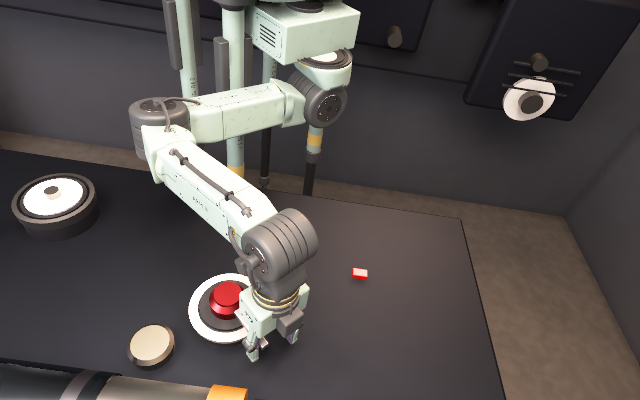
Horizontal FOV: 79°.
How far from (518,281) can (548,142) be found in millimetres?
690

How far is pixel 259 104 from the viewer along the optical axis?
75.5cm

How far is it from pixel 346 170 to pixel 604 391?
1.453 metres

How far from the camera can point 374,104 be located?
182.1 centimetres

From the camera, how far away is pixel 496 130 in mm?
1868

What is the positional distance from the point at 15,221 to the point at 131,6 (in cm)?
91.4

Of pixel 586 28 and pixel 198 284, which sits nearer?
pixel 198 284

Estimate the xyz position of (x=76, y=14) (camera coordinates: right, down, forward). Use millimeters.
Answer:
(-856, -652, 1365)

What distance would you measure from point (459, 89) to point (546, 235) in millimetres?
980

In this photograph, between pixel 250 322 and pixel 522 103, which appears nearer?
pixel 250 322

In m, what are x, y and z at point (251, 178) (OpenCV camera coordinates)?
(-0.370, -0.116, 2.102)

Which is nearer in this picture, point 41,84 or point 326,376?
point 326,376

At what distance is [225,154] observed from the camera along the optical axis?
6.887 ft

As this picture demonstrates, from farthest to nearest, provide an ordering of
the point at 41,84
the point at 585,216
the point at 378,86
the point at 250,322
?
1. the point at 585,216
2. the point at 41,84
3. the point at 378,86
4. the point at 250,322

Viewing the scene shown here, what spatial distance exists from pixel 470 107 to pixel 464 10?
0.610m

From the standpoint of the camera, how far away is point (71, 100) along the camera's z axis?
193.5 cm

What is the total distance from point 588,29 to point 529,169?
0.966 meters

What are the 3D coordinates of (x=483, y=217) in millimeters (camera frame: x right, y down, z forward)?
(897, 96, 2132)

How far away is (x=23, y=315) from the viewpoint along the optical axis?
62.7 cm

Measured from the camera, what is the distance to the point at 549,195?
2.124m

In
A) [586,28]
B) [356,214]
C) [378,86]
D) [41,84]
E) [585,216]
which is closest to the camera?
[356,214]

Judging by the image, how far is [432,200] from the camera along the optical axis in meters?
2.174

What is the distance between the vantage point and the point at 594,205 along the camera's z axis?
200.1 cm
